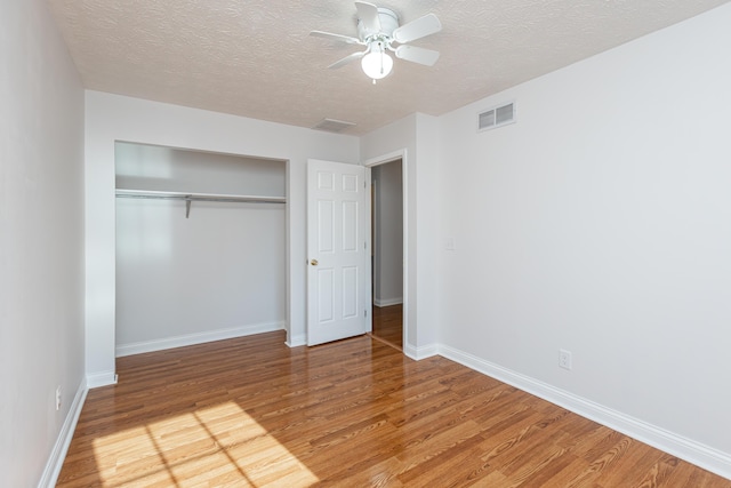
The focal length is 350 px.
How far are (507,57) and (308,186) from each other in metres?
2.25

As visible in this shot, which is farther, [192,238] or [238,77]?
[192,238]

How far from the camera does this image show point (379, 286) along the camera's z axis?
610cm

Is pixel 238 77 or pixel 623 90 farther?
pixel 238 77

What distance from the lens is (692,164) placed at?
2.02 m

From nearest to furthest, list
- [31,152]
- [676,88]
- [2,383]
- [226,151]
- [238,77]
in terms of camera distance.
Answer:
[2,383], [31,152], [676,88], [238,77], [226,151]

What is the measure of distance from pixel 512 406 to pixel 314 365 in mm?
1780

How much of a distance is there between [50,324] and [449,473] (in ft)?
7.58

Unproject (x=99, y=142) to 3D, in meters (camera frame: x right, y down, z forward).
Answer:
(-2.25, -0.86, 2.99)

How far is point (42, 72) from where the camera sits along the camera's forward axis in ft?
5.91

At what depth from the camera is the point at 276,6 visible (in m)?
1.87

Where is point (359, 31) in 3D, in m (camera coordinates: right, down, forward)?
(-0.04, -1.23, 2.04)

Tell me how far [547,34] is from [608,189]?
42.0 inches

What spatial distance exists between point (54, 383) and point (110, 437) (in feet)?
1.77

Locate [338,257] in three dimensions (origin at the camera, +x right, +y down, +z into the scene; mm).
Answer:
(-313, 160, 4121)

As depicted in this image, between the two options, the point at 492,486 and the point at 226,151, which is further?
the point at 226,151

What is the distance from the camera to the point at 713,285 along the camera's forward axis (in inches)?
76.9

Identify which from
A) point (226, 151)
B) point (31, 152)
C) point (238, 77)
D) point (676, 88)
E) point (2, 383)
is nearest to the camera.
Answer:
point (2, 383)

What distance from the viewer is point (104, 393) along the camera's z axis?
284 cm

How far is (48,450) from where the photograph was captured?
183cm

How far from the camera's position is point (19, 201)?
147 cm

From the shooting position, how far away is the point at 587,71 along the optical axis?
2.46m

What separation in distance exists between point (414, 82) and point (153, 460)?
10.2ft
